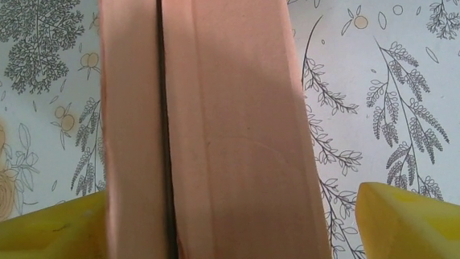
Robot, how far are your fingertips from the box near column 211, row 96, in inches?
1.4
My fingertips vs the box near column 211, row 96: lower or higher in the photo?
lower
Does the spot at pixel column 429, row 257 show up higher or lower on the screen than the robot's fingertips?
lower
